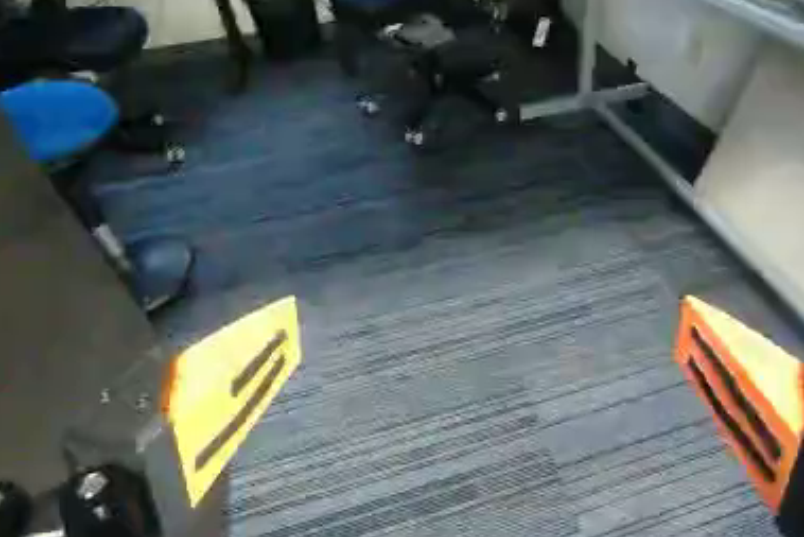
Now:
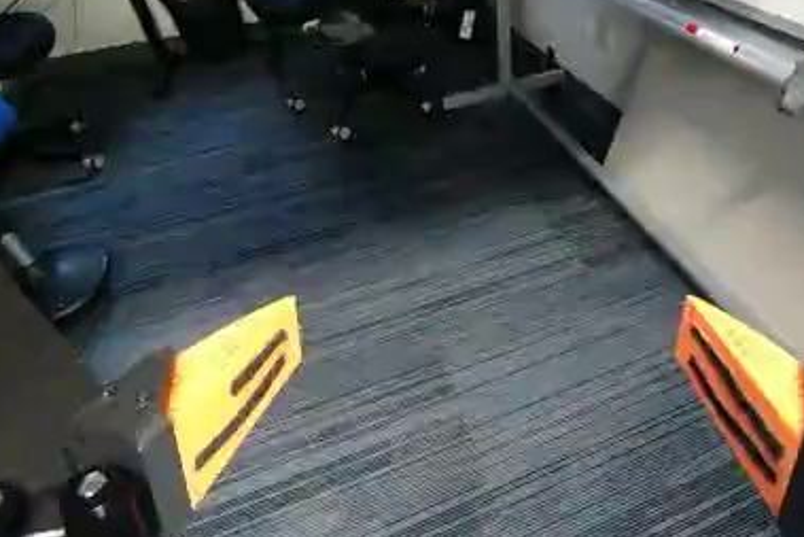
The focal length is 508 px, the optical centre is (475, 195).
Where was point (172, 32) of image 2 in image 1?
[251, 30]
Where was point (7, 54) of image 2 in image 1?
[102, 46]
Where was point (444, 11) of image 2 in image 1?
[519, 18]
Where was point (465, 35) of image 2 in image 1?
[539, 42]
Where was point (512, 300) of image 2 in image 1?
[599, 328]
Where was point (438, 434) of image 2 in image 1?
[524, 469]
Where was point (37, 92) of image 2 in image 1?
[125, 84]
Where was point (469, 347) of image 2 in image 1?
[556, 376]
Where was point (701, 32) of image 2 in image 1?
out of view
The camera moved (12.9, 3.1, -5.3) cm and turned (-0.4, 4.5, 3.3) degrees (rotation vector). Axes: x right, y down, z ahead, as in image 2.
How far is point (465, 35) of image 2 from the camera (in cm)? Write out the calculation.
Same point in image 1: (539, 42)
Lens distortion: small
Without the rotation = (539, 42) rotated by (0.4, -4.5, -3.3) degrees = (490, 37)
Shift in x = 490 - 465 = 25 px
Pixels from centre = 490 - 475 = 15 px
Depth = (focal length * move right - pixels from centre * move ahead) / shift = (508 * 12.9 - 15 * (-5.3)) / 25 = (6553.2 - (-79.5)) / 25 = 6632.7 / 25 = 265.3 cm
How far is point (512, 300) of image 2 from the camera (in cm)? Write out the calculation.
Same point in image 1: (599, 328)
Lens distortion: small
Without the rotation = (599, 328) rotated by (0.4, -4.5, -3.3) degrees = (564, 316)
Shift in x = 564 - 512 = 52 px
Pixels from centre = 564 - 475 = 89 px
Depth = (focal length * move right - pixels from centre * move ahead) / shift = (508 * 12.9 - 89 * (-5.3)) / 52 = (6553.2 - (-471.7)) / 52 = 7024.9 / 52 = 135.1 cm
